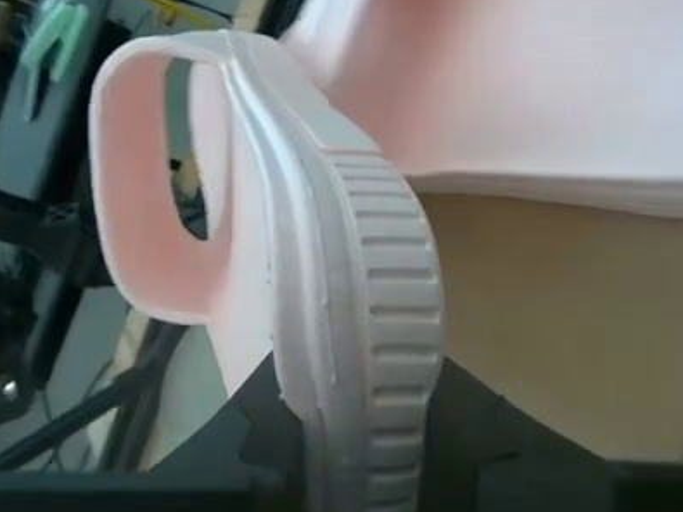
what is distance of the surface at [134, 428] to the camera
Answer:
674 millimetres
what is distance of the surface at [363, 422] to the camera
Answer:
82 millimetres
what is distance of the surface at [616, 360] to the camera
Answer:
175 millimetres
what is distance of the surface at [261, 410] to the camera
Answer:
70 millimetres
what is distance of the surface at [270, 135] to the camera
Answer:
105 millimetres
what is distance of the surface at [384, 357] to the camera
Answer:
84 millimetres
